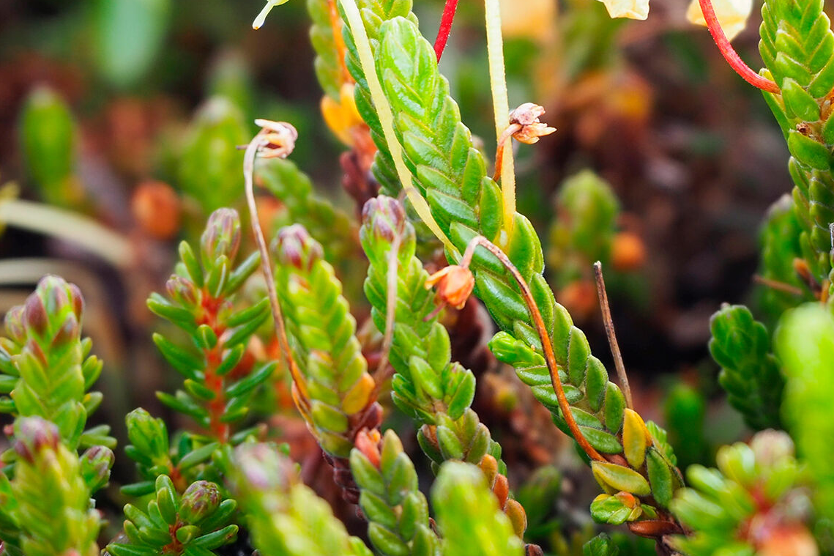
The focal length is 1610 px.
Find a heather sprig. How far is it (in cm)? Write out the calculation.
Position in the image: (212, 333)
Opposite edges: (212, 215), (215, 442)
Span in pixels = sqrt((215 - 212)^2 + (442 - 215)^2) = 227 px
Physical span: about 1.2 cm
Depth = focal length * physical span / span in pixels = 1610 * 1.2 / 227 = 8.5 cm
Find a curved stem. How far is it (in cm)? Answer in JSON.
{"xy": [499, 81], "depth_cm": 8.3}
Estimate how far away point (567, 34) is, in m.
0.114
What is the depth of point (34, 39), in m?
0.143
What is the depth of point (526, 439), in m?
0.094
